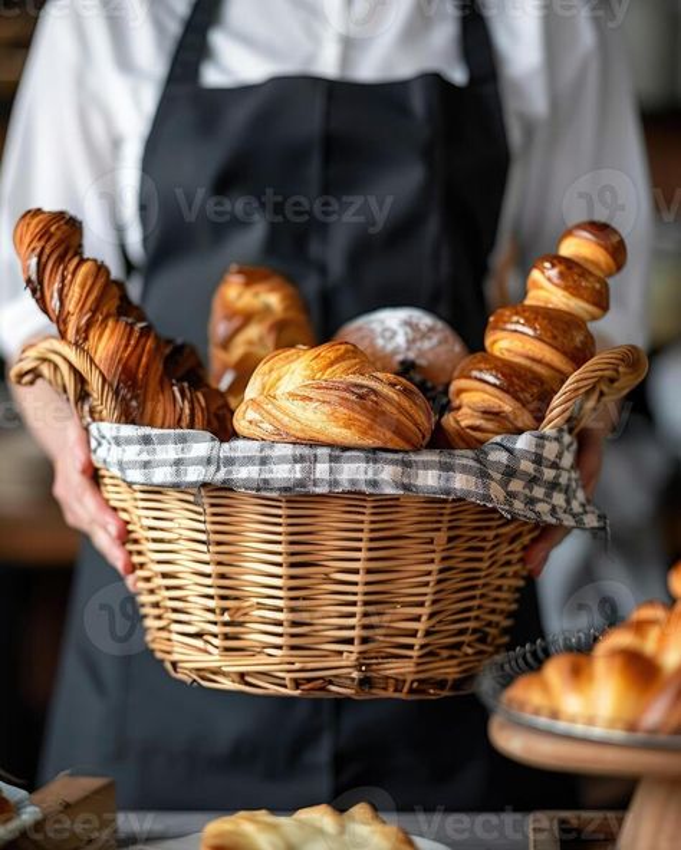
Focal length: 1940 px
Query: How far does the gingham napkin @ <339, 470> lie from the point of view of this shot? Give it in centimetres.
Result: 126.6 cm.
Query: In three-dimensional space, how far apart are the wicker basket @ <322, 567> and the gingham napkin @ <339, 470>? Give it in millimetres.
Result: Around 89 mm, point to point.
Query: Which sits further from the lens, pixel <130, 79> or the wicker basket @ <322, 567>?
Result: The farther one is pixel <130, 79>.
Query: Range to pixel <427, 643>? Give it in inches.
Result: About 53.7 in from the camera.
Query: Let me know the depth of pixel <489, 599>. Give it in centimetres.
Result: About 140.6 cm.
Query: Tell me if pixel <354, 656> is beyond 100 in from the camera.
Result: No.
